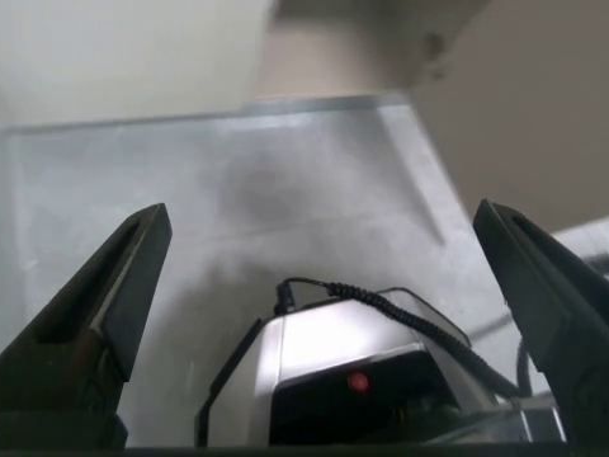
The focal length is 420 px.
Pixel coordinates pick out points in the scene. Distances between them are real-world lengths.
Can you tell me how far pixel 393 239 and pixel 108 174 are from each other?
2.064 ft

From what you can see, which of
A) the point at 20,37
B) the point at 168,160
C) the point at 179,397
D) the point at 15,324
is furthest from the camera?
the point at 168,160

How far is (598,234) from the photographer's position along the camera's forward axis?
1.13 metres

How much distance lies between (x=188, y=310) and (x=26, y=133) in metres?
0.46

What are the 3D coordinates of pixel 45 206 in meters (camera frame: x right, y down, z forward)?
(-0.486, -0.041, 0.749)

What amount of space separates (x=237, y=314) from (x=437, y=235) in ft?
1.68

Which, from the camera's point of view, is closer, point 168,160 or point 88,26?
point 88,26

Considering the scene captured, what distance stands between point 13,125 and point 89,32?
0.26 m

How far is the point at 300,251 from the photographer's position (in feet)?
2.91

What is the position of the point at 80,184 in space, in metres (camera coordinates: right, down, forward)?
(-0.435, -0.084, 0.781)

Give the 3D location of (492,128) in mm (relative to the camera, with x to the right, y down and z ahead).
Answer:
(336, -179, 750)

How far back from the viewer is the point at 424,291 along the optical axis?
0.95m

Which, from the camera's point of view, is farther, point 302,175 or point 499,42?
point 302,175

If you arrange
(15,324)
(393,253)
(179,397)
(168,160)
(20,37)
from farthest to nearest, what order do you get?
(393,253) → (168,160) → (179,397) → (15,324) → (20,37)

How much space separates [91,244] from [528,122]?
79.8 centimetres

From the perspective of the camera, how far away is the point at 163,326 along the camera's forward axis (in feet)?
2.50

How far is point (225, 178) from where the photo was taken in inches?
34.54

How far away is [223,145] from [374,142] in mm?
368

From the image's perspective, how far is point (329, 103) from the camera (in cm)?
90.4

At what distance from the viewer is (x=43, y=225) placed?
0.74 metres

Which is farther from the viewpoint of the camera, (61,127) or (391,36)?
(391,36)

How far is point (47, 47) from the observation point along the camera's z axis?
52.7 centimetres

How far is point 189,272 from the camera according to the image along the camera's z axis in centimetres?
80.3
